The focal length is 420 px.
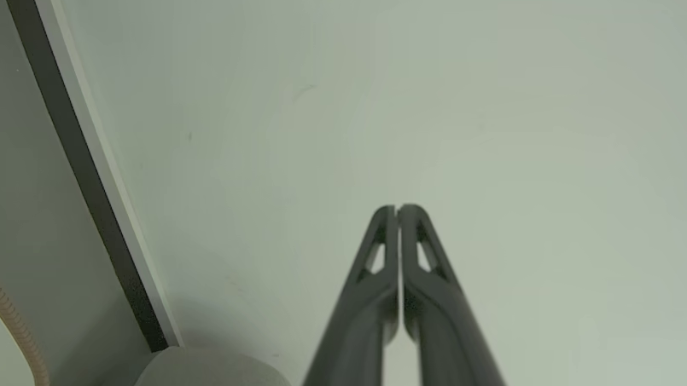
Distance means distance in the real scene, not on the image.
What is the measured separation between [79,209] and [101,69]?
24.1 cm

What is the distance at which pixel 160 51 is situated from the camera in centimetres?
57.4

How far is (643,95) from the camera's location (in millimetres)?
512

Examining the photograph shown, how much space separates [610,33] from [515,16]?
123 millimetres

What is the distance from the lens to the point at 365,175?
0.634 m

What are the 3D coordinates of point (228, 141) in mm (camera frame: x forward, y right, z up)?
(632, -167, 76)

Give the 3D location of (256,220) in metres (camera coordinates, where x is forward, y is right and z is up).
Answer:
(0.703, -0.140, -0.044)

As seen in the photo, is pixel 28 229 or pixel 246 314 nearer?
pixel 28 229

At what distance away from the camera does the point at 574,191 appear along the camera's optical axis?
600mm

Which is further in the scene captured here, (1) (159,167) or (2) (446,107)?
(1) (159,167)

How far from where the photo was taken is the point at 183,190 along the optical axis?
689 mm

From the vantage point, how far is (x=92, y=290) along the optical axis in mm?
740

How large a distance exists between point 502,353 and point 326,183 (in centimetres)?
50.0

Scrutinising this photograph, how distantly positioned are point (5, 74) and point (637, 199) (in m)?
0.902

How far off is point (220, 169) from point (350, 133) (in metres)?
0.211

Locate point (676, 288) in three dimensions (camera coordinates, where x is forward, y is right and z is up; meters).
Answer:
(0.665, 0.582, -0.169)

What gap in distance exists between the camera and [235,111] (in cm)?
60.5

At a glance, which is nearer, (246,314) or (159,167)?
(159,167)

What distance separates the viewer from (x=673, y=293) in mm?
672

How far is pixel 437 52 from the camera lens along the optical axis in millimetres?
525

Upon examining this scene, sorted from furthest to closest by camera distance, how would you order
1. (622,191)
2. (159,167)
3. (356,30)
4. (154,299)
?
1. (154,299)
2. (159,167)
3. (622,191)
4. (356,30)

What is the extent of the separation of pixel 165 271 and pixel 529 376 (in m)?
0.744

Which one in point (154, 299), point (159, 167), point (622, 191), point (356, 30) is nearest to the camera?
point (356, 30)
